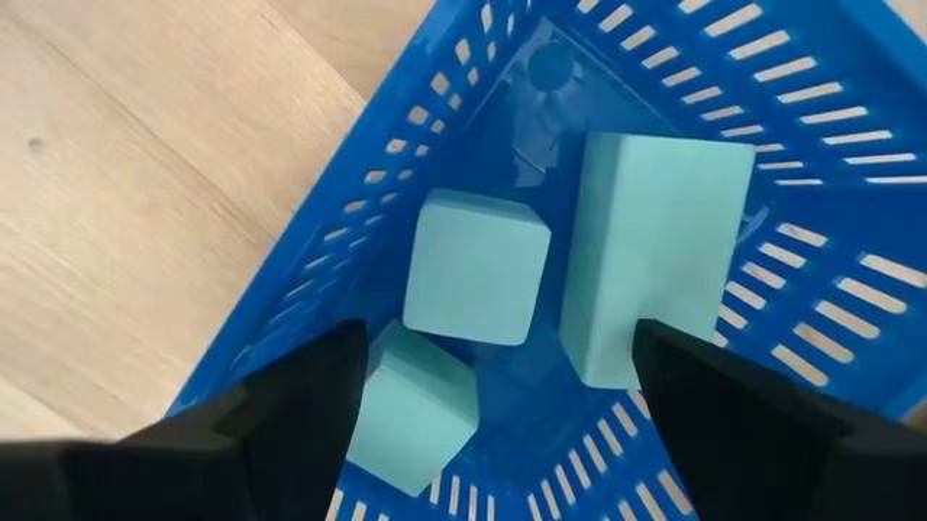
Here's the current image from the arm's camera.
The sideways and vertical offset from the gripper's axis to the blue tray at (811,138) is 7.2cm to the right and 4.4cm up.
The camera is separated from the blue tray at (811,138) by 10.9cm.
